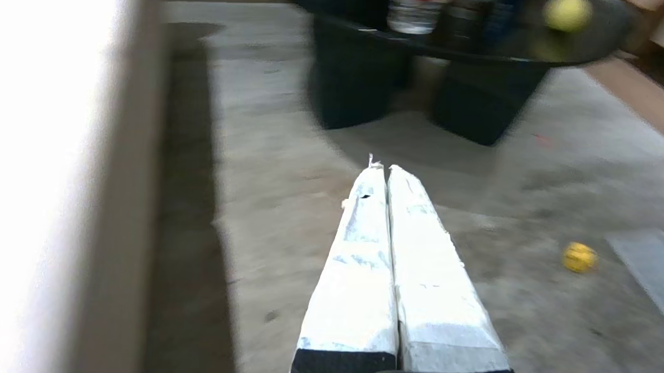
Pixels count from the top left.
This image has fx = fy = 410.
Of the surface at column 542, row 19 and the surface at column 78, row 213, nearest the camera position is the surface at column 78, row 213.
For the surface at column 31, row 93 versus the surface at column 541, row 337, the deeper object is the surface at column 541, row 337.
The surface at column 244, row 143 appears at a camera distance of 112.2 cm.
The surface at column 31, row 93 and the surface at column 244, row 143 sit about 63.3 cm from each other.
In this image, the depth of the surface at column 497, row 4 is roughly 88.9 cm.
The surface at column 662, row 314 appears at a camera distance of 85.0 cm.
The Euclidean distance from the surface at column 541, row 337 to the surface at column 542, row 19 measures 67.0 cm.
